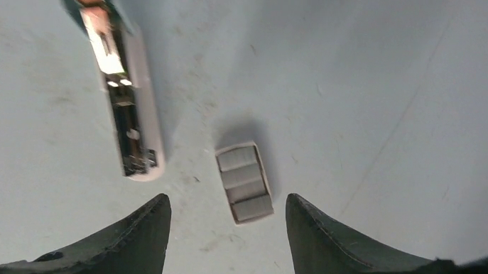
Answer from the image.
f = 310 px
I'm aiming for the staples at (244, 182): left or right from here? Right.
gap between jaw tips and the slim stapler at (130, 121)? About 8.3 centimeters.
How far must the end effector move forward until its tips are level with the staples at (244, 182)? About 5.2 centimeters.
